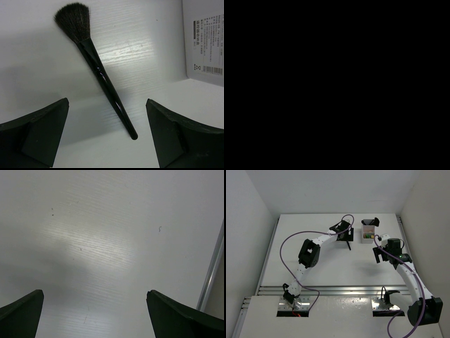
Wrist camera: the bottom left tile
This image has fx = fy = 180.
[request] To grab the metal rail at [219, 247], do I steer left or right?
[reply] right
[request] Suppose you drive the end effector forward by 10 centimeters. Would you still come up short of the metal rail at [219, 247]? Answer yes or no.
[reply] yes
